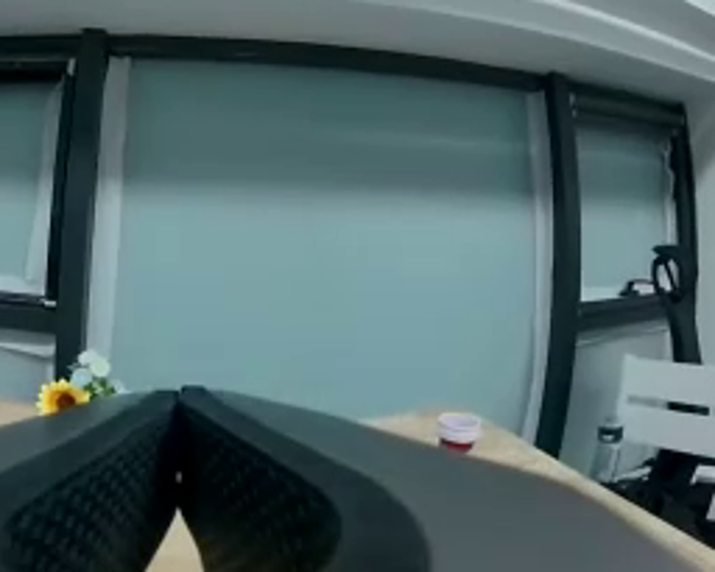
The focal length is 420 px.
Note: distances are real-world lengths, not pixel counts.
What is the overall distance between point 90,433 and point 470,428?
810 mm

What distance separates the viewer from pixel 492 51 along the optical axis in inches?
53.24

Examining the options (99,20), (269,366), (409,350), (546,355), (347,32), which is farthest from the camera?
(546,355)

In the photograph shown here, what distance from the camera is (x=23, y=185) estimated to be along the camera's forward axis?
95.5cm

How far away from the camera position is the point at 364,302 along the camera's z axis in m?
1.43

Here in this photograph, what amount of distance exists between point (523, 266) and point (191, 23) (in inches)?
56.30

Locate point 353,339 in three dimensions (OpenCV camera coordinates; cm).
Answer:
(-1.1, 17.0, 142.9)

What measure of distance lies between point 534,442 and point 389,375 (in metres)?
0.71

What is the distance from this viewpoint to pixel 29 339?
99.4cm

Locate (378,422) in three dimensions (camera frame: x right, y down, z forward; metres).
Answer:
(0.059, 0.325, 1.065)

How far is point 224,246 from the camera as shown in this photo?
1.24 meters

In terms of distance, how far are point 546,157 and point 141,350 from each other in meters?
1.60

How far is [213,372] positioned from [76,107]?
3.003 ft

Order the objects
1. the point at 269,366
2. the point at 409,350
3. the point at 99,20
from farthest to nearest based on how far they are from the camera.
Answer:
1. the point at 409,350
2. the point at 269,366
3. the point at 99,20

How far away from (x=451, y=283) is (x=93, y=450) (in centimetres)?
152.3

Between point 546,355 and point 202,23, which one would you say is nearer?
point 202,23

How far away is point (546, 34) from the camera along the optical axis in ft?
4.04

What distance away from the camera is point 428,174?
147.8 centimetres

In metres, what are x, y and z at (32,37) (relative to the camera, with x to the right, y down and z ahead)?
(-0.923, -0.730, 0.831)

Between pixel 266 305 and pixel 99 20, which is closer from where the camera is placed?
pixel 99 20

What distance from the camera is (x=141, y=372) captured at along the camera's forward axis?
3.897 ft

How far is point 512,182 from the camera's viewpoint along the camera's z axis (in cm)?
161.9

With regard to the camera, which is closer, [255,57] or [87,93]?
[87,93]
